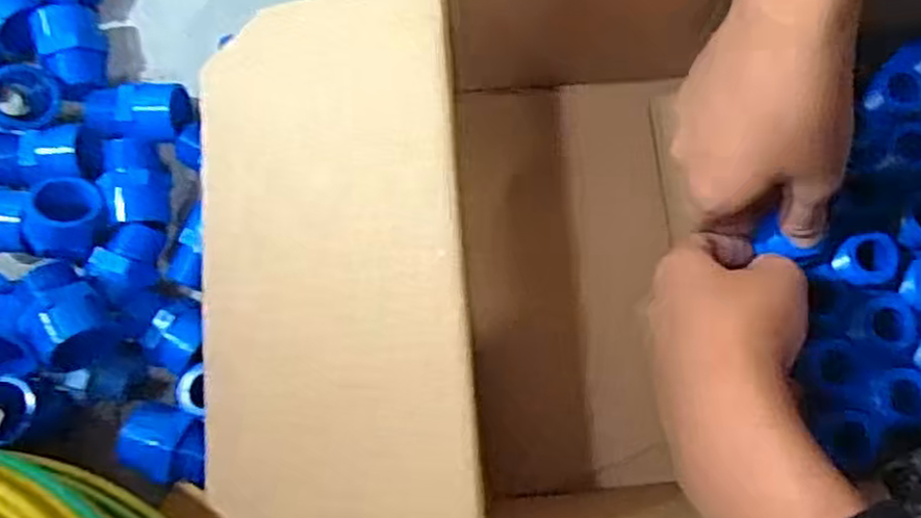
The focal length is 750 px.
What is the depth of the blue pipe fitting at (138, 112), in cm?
39.3
